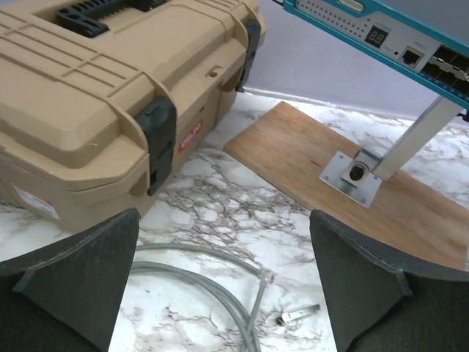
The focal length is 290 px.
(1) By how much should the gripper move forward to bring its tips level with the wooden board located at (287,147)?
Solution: Still 326mm.
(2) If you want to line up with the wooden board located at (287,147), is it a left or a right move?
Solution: It's right for the wooden board located at (287,147).
